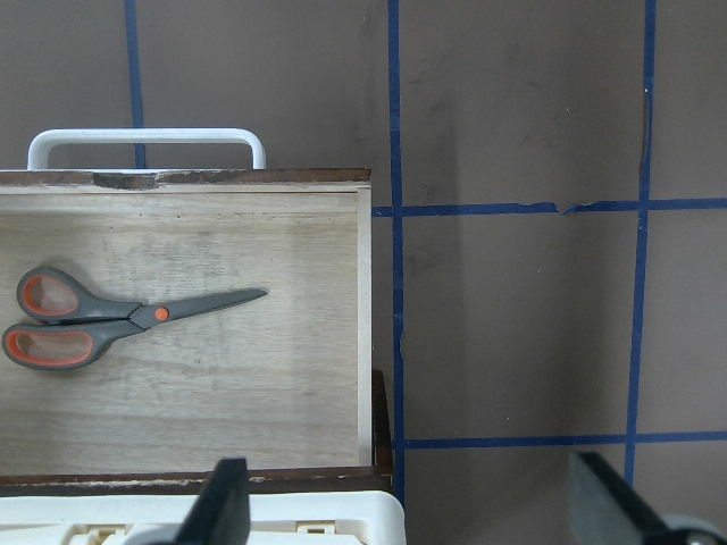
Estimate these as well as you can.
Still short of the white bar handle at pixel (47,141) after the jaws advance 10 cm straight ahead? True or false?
True.
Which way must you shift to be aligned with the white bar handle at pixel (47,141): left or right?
left
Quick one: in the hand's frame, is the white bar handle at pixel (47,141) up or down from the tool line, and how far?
Up 13.1 cm.
